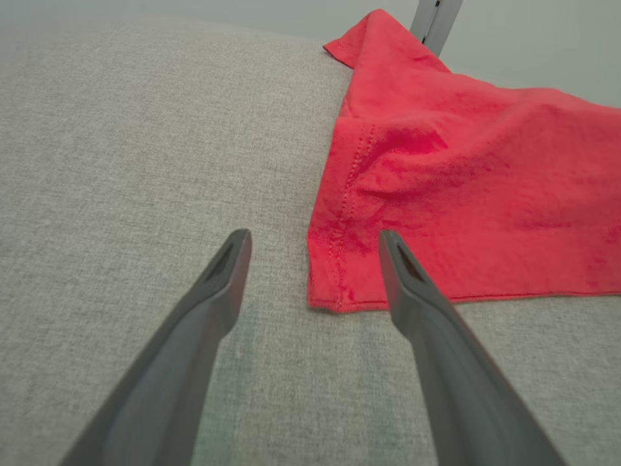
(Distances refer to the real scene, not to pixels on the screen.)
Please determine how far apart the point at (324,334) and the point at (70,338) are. About 96 mm
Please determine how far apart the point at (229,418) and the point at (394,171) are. About 129 mm
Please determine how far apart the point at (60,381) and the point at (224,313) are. About 78 mm
